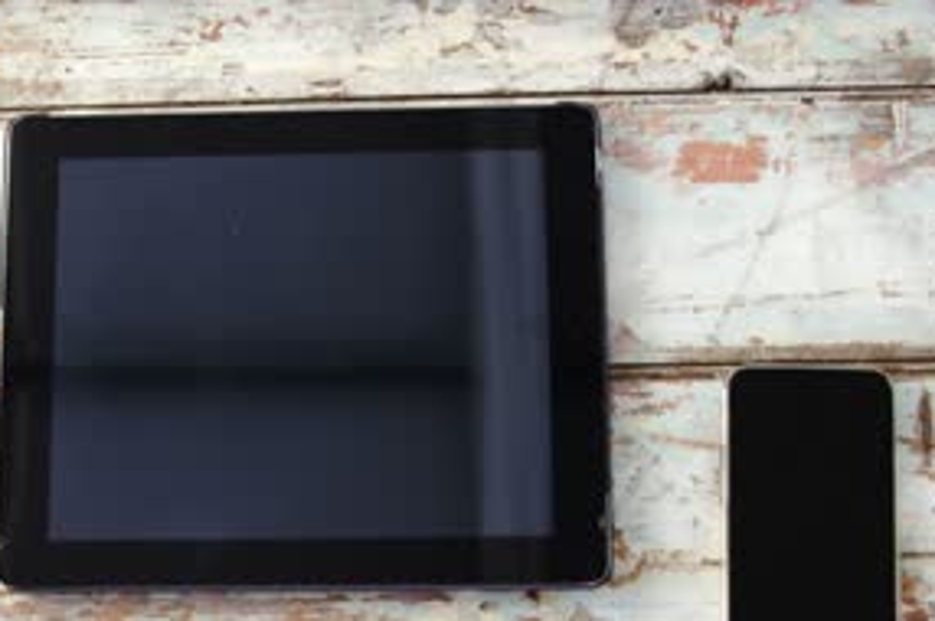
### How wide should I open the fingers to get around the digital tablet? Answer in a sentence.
I'd estimate 18.3 cm.

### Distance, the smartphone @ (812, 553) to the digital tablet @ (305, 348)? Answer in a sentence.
It's about 21.2 cm.

